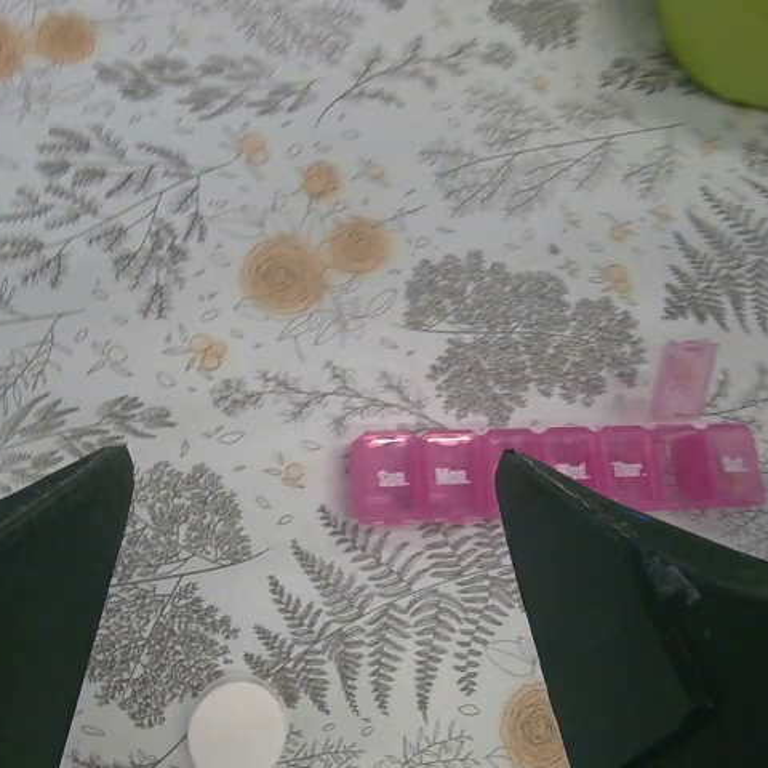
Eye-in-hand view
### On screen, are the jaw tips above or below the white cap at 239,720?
In the photo, the jaw tips are above the white cap at 239,720.

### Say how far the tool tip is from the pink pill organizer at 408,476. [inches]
The pink pill organizer at 408,476 is 5 inches away.

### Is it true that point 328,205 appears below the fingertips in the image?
No.

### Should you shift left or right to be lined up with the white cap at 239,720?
Easy: left.

